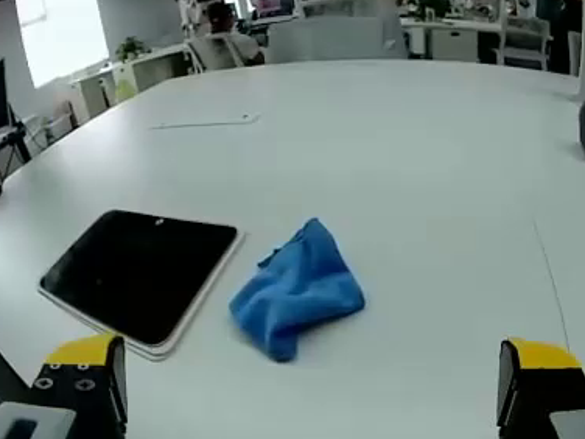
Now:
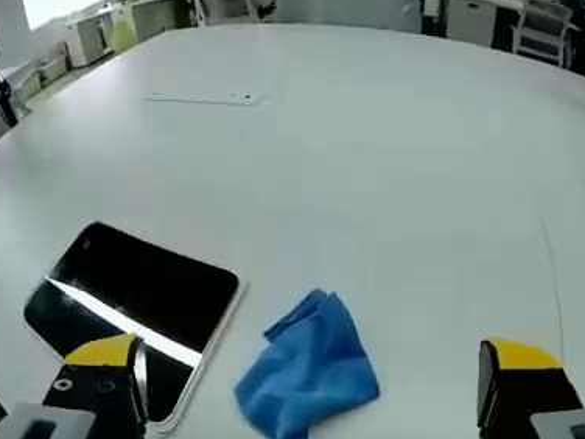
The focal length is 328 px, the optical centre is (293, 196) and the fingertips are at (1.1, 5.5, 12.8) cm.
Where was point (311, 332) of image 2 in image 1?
[299, 252]
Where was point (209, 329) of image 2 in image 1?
[208, 269]
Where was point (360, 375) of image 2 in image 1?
[345, 286]
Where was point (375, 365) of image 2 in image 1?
[359, 280]
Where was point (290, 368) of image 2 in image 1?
[280, 281]
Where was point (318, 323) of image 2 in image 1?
[305, 244]
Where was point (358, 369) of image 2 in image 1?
[343, 281]
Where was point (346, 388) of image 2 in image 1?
[332, 290]
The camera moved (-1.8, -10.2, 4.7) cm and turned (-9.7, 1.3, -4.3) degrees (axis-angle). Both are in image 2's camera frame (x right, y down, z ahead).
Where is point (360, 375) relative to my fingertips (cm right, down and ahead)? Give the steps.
Match in image 1: (345, 286)
Lens distortion: too large to triangulate
Depth ≈ 21.1 cm
Right of the camera ≈ 4.9 cm
Down from the camera ≈ 13.2 cm
From the fingertips = (right, down, depth) − fingertips = (4.9, 13.2, 21.1) − (1.1, 5.5, 12.8) = (3.8, 7.7, 8.3) cm
If I closed now, would that point be between the fingertips? no
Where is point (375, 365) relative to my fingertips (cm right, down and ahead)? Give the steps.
Match in image 1: (359, 280)
Lens distortion: too large to triangulate
Depth ≈ 22.7 cm
Right of the camera ≈ 6.5 cm
Down from the camera ≈ 13.3 cm
From the fingertips = (right, down, depth) − fingertips = (6.5, 13.3, 22.7) − (1.1, 5.5, 12.8) = (5.4, 7.8, 9.9) cm
If I closed now, would that point be between the fingertips? no
